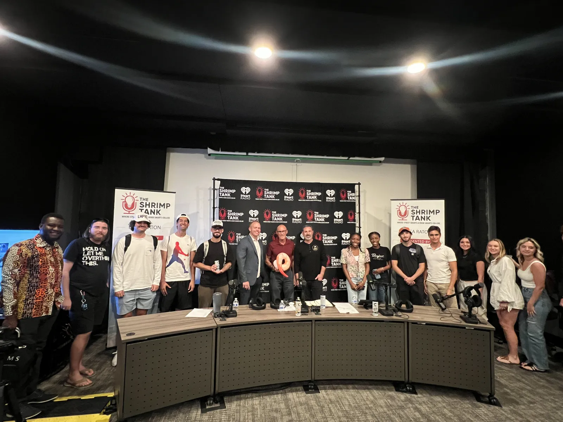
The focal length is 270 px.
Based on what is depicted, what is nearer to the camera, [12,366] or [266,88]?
[12,366]

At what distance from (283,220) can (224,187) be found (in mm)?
1186

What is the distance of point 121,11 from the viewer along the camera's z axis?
2.09m

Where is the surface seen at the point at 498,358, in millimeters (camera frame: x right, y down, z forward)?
(2823, 1924, 3488)

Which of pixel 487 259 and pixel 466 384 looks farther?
pixel 487 259

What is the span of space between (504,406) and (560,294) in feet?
6.33

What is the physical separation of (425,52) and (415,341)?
282 centimetres

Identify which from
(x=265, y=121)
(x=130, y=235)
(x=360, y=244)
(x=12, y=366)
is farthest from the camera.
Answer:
(x=360, y=244)

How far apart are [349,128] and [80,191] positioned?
14.8ft

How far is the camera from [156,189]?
459 cm

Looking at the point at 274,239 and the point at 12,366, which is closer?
the point at 12,366

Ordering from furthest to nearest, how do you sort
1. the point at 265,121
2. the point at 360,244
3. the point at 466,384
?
the point at 360,244 > the point at 265,121 > the point at 466,384

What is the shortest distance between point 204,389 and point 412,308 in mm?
2242

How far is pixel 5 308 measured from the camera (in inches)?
90.7

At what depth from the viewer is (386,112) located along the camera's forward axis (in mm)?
3811

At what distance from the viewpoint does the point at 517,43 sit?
238cm

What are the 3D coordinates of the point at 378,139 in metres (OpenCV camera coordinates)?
(1.66, -1.23, 4.57)

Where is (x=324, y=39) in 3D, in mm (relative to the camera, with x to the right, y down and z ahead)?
(381, -1519, 2365)

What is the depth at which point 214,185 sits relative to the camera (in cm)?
467

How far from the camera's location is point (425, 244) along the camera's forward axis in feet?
15.5

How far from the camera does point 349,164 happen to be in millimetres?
5418

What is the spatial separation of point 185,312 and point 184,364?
53cm

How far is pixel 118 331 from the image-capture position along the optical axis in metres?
2.32
